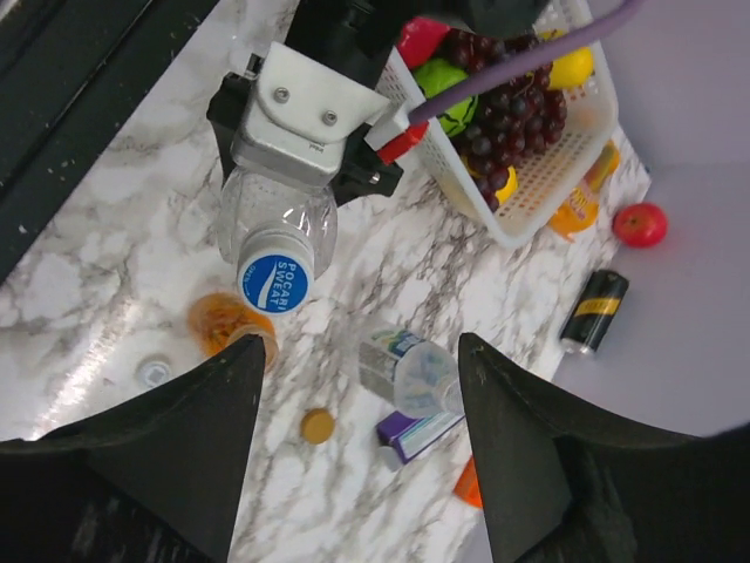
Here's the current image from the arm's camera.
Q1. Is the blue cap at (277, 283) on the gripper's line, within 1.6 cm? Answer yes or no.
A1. No.

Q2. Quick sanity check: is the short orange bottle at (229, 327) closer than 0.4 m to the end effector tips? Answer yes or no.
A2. Yes.

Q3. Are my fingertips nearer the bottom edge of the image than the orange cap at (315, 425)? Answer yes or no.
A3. No.

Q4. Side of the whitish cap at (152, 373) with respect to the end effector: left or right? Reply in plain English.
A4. Horizontally, the whitish cap at (152, 373) is offset from the gripper to the left.

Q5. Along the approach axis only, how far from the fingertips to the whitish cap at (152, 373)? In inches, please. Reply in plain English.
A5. The approach-axis offset between the TCP and the whitish cap at (152, 373) is 5.1 in.

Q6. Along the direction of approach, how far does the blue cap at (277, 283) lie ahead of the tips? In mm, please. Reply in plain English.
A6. Along where the gripper points, the separation between its tips and the blue cap at (277, 283) is 34 mm.

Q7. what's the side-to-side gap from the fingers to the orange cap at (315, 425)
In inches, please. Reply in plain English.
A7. The left/right displacement of the orange cap at (315, 425) relative to the tool tip is 2.5 in left.

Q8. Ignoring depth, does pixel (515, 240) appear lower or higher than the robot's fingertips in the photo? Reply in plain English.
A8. Pixel (515, 240) is higher in the photo.

